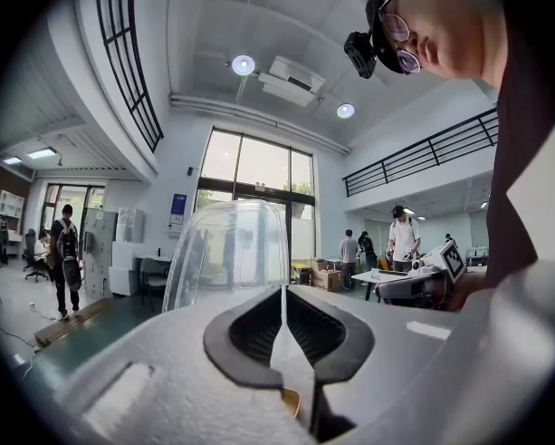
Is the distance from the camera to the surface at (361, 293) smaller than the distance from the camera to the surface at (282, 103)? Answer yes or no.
yes
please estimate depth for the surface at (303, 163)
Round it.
447 cm
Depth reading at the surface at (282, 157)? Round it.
415 cm
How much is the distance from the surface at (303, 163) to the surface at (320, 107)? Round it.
207 cm
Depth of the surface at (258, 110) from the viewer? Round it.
341 cm
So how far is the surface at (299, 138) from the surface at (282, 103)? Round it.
130 cm
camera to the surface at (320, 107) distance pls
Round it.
364 cm
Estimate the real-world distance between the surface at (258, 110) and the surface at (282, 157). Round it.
166 cm
